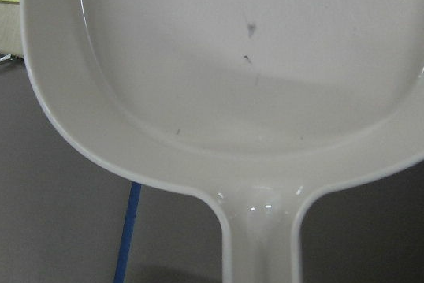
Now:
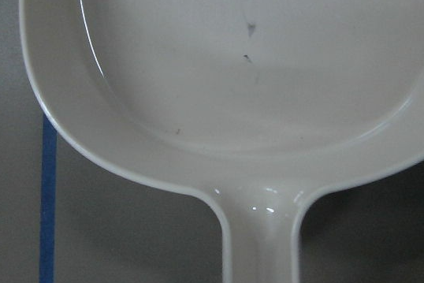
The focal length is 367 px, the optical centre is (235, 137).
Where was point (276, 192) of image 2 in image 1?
moved
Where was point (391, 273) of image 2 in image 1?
[356, 214]
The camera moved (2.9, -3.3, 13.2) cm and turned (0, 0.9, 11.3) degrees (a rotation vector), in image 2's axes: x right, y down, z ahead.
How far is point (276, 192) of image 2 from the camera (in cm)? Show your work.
Match in image 1: it moved, so can't triangulate
Depth: about 15.7 cm
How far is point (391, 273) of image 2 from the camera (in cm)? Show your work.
Match in image 1: (356, 214)
Lens distortion: small
With the camera's turn undone = (356, 214) rotated by (0, -0.9, -11.3) degrees = (362, 189)
Disparity in y = 189 - 273 = -84 px
Pixels from centre = 189 - 137 = 52 px
Depth = (focal length * move down - pixels from centre * move ahead) / disparity = (367 * (-3.3) - 52 * 13.2) / (-84) = (-1211.1 - 686.4) / (-84) = -1897.5 / (-84) = 22.6 cm
